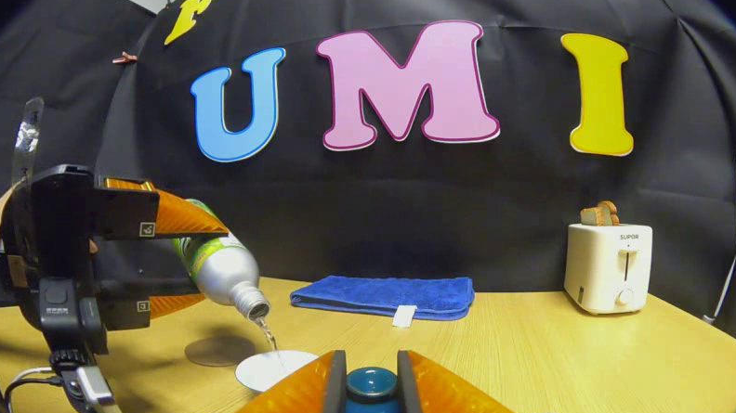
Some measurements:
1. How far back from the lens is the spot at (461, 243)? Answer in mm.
~576 millimeters
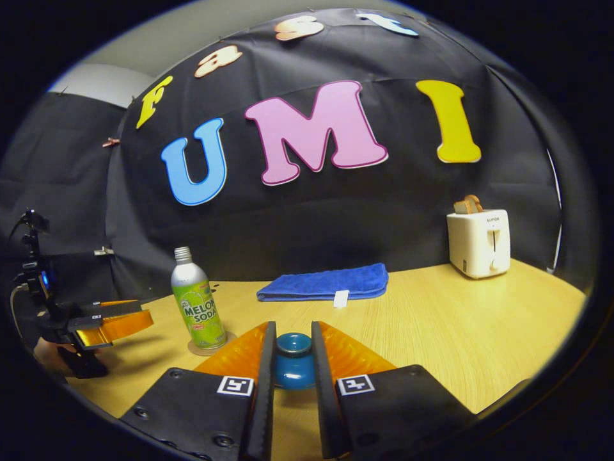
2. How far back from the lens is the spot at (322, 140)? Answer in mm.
~500 millimeters
